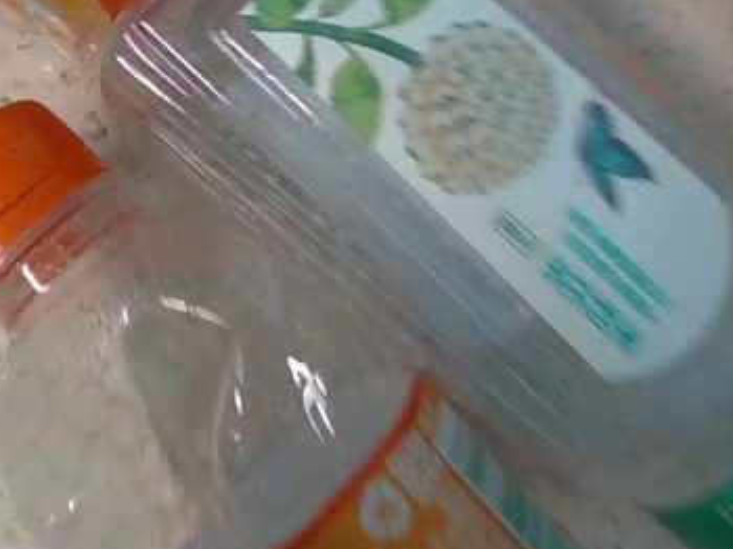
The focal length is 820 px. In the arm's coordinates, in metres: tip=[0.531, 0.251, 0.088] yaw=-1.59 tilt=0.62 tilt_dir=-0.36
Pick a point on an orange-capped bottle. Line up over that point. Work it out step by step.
Orange-capped bottle: at (191, 447)
Where the gripper would land: (331, 488)
Gap right in the picture ≈ -0.017 m
Gap up in the picture ≈ 0.005 m
Picture right, in the arm's axes = (cos(yaw), sin(yaw)) = (cos(-1.59), sin(-1.59)) = (-0.019, -1.000)
Picture up, in the arm's axes = (-sin(yaw), cos(yaw)) = (1.000, -0.019)
Move = gap right * picture right + gap up * picture up = -0.017 * (-0.019, -1.000) + 0.005 * (1.000, -0.019) = (0.005, 0.017) m
Goal = tip + move = (0.531, 0.251) + (0.005, 0.017) = (0.536, 0.268) m
Distance to move = sqrt(0.005^2 + 0.017^2) = 0.018 m
Already lined up (within 0.02 m)? 0.018 < 0.02, so yes
